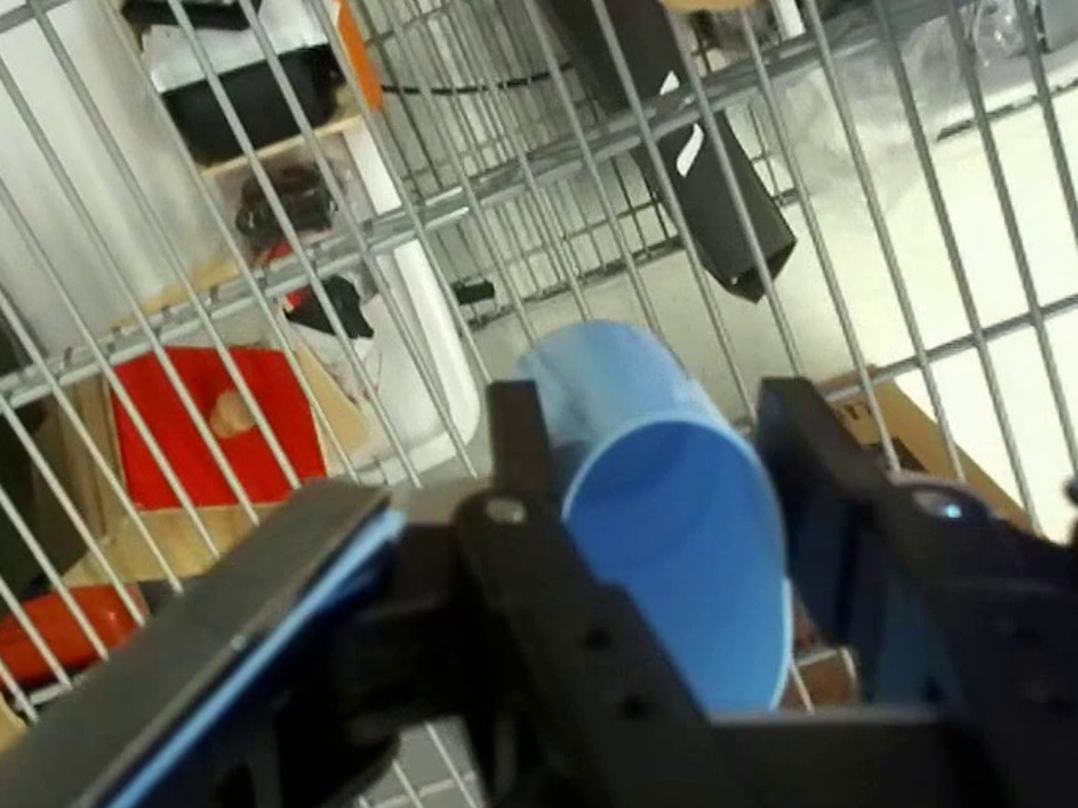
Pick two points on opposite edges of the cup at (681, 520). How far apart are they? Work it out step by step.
Real size ≈ 6.2 cm
Edge pixels: (538, 344), (790, 655)
Apparent size = √((790 - 538)² + (655 - 344)²) = 400 px
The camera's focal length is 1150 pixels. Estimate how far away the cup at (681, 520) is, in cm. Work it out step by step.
Depth = focal length · real size / apparent size = 1150 · 6.2 / 400 = 17.8 cm
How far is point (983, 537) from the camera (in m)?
0.122
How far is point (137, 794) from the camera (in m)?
0.084
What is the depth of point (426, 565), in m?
0.124
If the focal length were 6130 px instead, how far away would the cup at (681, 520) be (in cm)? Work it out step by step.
Depth = focal length · real size / apparent size = 6130 · 6.2 / 400 = 95.0 cm
